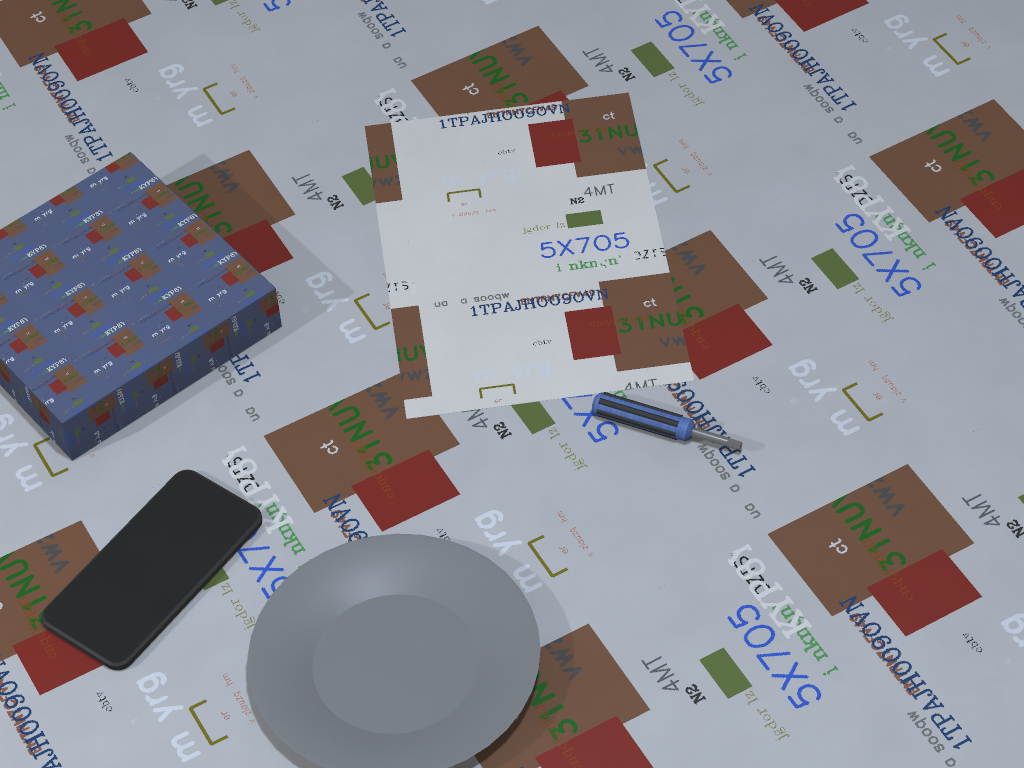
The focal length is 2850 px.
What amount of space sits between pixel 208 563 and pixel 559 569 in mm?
242

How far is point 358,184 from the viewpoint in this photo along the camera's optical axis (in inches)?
86.62

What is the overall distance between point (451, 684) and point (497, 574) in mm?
87

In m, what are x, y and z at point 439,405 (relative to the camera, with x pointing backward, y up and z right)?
(-2.059, -0.016, -0.052)

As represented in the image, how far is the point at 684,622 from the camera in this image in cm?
193.2

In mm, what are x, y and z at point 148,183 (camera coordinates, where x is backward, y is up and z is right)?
(-2148, 151, -274)

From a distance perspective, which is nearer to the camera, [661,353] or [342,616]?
[342,616]

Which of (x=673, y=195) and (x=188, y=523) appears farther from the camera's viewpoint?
(x=673, y=195)

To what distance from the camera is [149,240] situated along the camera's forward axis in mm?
2112

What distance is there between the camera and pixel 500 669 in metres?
1.902

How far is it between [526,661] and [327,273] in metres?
0.392

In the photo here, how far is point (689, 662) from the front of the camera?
1.911 metres

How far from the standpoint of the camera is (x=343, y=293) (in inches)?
83.88

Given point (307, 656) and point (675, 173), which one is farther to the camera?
point (675, 173)

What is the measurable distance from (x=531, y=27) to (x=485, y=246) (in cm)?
23.8

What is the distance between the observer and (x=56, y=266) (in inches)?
82.66

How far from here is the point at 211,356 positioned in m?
2.076
